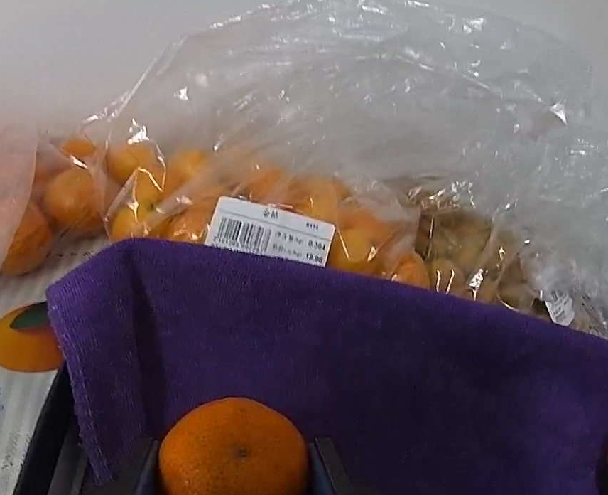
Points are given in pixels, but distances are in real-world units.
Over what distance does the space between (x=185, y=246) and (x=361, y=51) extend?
5.35 inches

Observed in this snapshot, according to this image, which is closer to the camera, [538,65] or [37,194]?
[37,194]

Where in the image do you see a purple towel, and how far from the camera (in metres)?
[383, 385], 0.177 metres

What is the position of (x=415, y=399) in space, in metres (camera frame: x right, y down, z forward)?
(0.050, 0.063, 0.176)

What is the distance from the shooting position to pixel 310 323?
17.7 cm

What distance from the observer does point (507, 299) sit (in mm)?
213

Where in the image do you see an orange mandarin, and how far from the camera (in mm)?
[234,471], 88 mm

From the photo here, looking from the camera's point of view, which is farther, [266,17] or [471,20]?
[471,20]

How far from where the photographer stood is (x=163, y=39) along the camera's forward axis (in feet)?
0.782

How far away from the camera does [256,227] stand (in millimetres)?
200

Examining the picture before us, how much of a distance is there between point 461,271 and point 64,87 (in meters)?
0.261

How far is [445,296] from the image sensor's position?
18.8 centimetres

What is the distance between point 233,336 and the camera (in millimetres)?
170

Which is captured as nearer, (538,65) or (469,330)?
(469,330)

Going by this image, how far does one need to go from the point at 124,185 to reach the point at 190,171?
0.033 m

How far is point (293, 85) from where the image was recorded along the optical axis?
8.68 inches

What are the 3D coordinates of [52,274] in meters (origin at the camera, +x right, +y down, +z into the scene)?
(-0.123, 0.009, 0.192)

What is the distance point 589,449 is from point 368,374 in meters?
0.139

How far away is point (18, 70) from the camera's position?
22.5 cm
